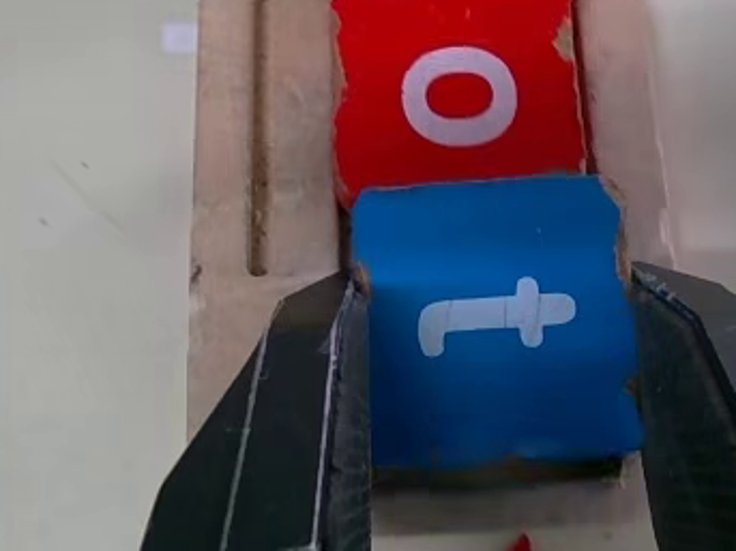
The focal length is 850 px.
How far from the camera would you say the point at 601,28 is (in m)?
0.104

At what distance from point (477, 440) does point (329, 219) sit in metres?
0.033

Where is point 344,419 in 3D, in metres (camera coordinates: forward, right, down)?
(0.072, -0.002, 0.012)

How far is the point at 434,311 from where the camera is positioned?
90 millimetres

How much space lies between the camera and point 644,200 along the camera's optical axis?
0.326 feet

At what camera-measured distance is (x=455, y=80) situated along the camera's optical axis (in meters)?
0.100

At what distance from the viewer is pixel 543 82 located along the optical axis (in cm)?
10.0

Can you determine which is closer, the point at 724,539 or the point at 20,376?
the point at 724,539

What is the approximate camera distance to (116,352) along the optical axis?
0.342 ft

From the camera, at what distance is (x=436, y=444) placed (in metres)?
0.092

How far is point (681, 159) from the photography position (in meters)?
0.101

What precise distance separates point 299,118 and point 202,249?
0.066 ft

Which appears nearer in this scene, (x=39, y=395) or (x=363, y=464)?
(x=363, y=464)

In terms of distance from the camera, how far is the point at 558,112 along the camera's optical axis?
9.9 cm

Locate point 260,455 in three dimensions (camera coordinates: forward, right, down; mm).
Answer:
(66, -8, 14)

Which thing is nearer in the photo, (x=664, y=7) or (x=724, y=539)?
(x=724, y=539)

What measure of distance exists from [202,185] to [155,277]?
0.013 meters

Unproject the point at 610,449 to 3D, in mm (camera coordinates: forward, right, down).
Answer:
(86, 25, 18)

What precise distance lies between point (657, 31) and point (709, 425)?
0.057m
